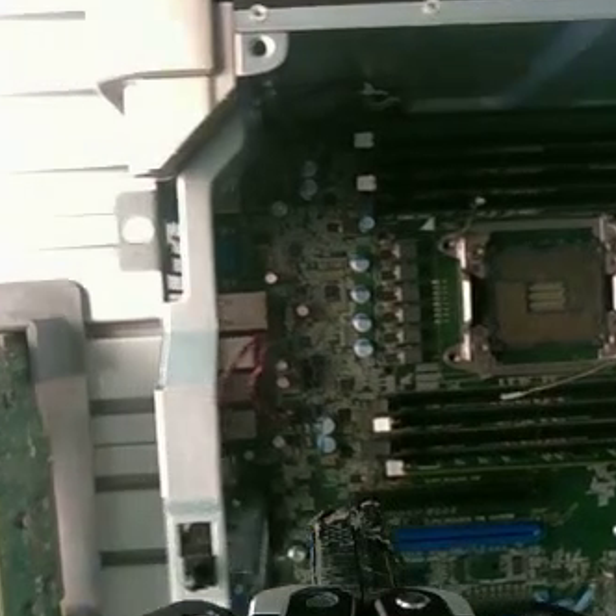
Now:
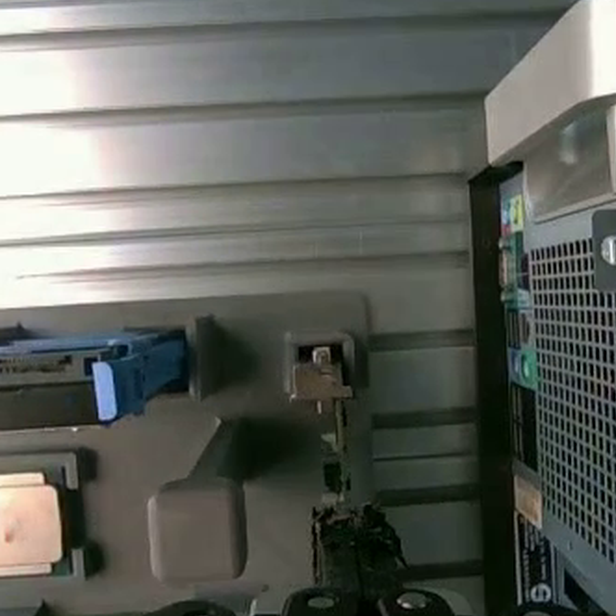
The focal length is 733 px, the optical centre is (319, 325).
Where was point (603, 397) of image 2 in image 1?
hidden
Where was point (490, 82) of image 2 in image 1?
hidden
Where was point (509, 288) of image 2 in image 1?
hidden
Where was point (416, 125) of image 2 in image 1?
hidden
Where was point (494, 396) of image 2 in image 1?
hidden
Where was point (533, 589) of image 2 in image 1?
hidden
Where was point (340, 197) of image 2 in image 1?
[58, 188]
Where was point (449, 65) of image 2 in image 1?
hidden
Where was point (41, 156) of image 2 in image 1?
out of view
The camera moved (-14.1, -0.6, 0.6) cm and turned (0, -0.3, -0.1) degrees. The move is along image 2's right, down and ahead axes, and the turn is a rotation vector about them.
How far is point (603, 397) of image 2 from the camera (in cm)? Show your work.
In image 1: hidden, so can't triangulate
Depth ≈ 24.7 cm
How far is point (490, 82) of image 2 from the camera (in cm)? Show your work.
In image 1: hidden, so can't triangulate
Depth ≈ 36.5 cm
